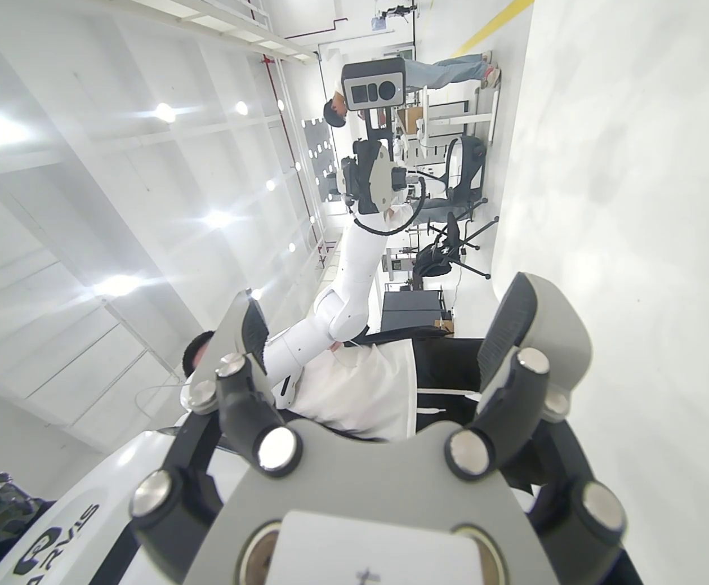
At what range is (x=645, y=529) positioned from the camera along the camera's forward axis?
6.99 inches

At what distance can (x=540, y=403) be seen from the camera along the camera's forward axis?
0.063 m

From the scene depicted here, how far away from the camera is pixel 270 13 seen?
15.311 ft

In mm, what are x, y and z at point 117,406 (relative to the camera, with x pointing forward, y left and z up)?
(3510, 2887, -1373)

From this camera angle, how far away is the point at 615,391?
0.650 ft

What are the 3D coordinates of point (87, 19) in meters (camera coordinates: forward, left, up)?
(2.710, 2.908, 2.988)

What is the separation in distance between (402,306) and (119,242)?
13.721 ft

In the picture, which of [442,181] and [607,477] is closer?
[607,477]

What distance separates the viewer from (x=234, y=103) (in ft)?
13.773

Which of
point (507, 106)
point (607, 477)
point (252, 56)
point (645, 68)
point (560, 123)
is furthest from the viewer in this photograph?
point (252, 56)

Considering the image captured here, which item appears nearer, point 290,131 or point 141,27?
point 141,27

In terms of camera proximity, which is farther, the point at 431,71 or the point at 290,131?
the point at 290,131

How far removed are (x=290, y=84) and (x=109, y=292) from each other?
515.7 centimetres

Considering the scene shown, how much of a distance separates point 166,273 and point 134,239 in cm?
53.2

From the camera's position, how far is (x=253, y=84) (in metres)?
4.484

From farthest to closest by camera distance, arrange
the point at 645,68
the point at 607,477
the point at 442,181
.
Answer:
the point at 442,181 > the point at 607,477 > the point at 645,68

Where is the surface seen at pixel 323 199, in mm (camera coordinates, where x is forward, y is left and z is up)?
(5858, 698, 2243)

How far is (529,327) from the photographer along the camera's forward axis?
7.4 centimetres

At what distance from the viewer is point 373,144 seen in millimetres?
203

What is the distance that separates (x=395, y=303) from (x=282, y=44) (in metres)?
5.393

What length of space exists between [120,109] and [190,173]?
88.4cm

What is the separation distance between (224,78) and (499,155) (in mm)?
4534

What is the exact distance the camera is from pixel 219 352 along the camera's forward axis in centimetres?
9.4
